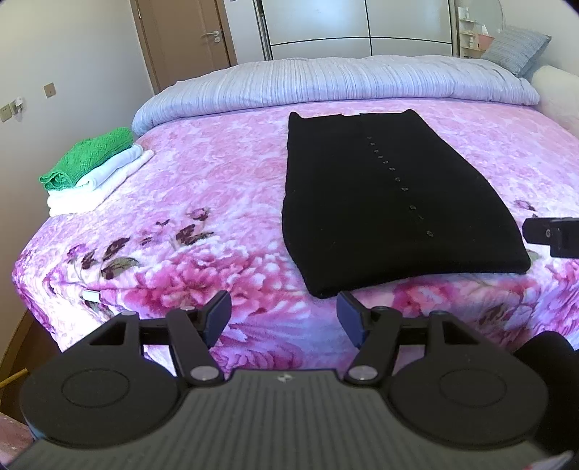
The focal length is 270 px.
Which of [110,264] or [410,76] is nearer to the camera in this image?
[110,264]

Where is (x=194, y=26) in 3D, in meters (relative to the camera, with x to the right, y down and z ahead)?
(-0.813, -1.837, 1.822)

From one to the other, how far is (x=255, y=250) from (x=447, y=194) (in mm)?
332

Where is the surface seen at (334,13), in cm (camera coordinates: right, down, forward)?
(42.4, -183.3, 171.1)

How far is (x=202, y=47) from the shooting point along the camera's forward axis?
1.962 meters

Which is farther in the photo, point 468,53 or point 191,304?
point 468,53

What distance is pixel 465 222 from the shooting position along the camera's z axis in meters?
0.338

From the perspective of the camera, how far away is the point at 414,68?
3.047 feet

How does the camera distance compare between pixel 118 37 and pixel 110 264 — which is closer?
pixel 110 264

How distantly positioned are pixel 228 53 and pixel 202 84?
131.5cm

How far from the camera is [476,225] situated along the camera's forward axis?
328mm

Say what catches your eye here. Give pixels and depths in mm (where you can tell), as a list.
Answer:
- rolled lilac duvet (325, 79): 971 mm
- grey pillow (517, 47)
- wardrobe (355, 25): 1766 mm
- black buttoned garment (380, 195): 424 mm
- door (180, 36): 1885 mm
- pink floral blanket (203, 188): 574 mm

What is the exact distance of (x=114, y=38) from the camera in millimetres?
1556

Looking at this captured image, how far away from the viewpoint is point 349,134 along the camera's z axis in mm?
679

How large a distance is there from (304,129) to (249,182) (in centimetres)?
28.8

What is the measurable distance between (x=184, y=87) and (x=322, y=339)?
130.2 cm

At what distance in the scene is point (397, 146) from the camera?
23.24 inches

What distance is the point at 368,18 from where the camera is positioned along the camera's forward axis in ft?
5.589
